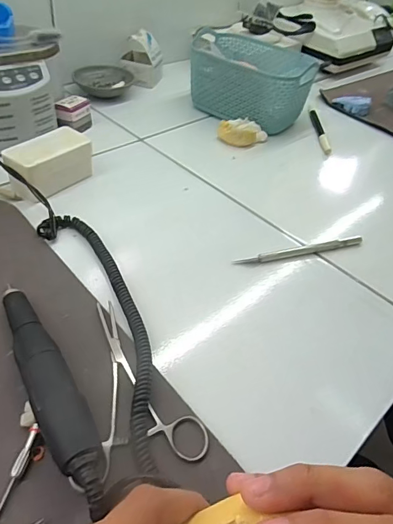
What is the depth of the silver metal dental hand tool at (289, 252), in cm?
40.5
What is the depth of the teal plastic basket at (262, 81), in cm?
59.5
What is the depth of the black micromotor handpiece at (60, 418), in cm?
26.3
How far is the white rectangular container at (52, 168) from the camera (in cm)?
43.5
